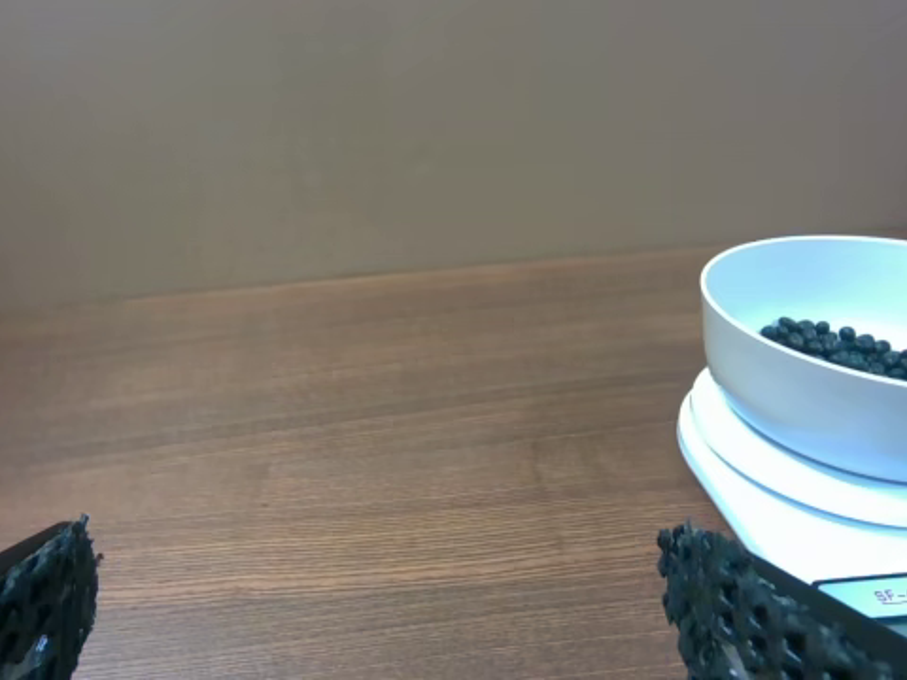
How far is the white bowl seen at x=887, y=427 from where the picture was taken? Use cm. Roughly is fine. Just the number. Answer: 24
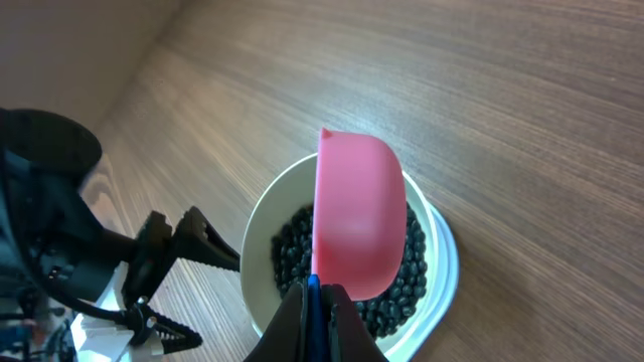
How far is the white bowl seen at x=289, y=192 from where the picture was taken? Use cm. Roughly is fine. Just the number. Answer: 30
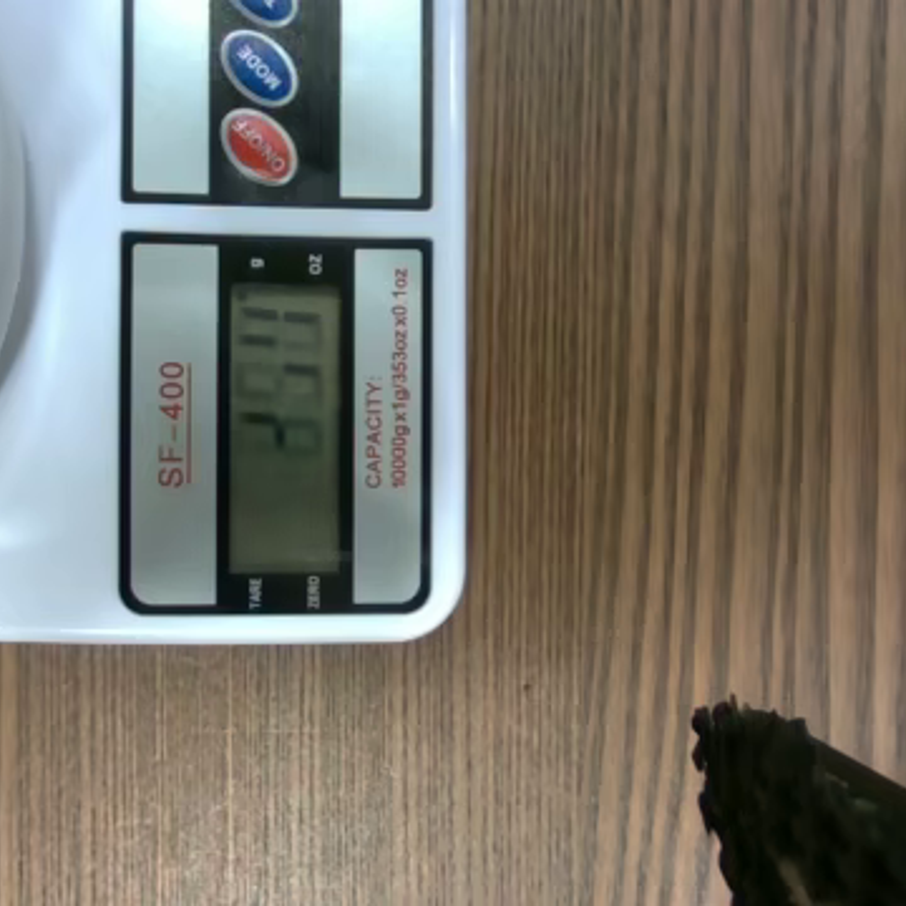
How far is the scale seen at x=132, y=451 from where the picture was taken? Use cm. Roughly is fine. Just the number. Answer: 15
